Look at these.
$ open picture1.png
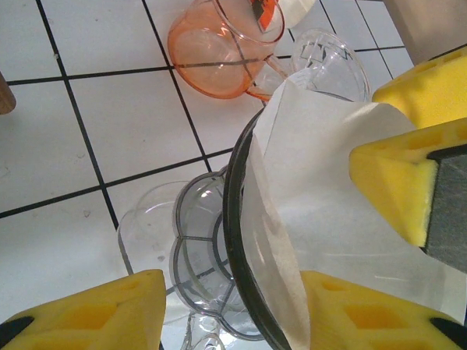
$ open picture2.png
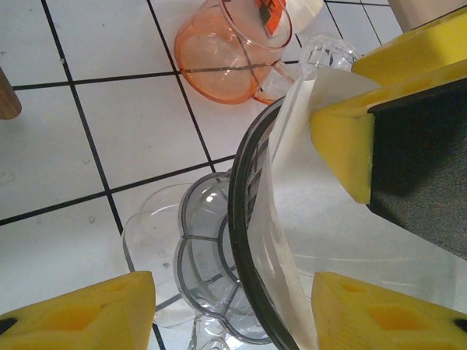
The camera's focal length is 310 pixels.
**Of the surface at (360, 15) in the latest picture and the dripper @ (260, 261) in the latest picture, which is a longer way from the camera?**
The surface at (360, 15) in the latest picture

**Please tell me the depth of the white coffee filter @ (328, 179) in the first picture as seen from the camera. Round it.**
Approximately 14 centimeters

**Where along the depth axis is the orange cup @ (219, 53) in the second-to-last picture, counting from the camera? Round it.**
Approximately 35 centimeters

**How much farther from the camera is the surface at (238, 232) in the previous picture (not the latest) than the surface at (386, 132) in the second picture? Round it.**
2 centimeters

